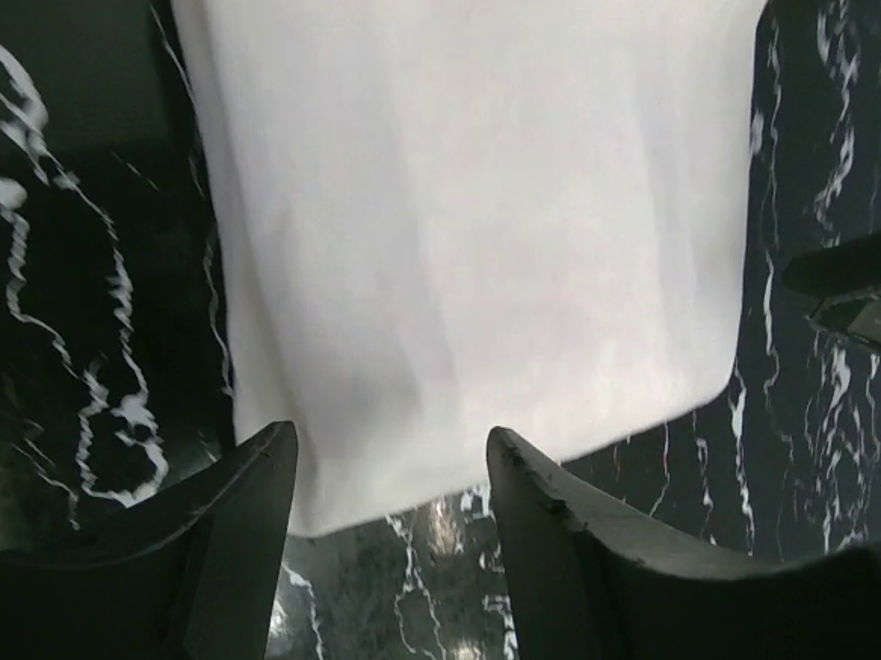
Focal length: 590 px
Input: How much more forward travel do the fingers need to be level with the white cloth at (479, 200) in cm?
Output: 9.0 centimetres
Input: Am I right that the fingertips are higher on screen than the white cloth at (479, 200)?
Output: No
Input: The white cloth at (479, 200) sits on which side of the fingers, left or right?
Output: Right
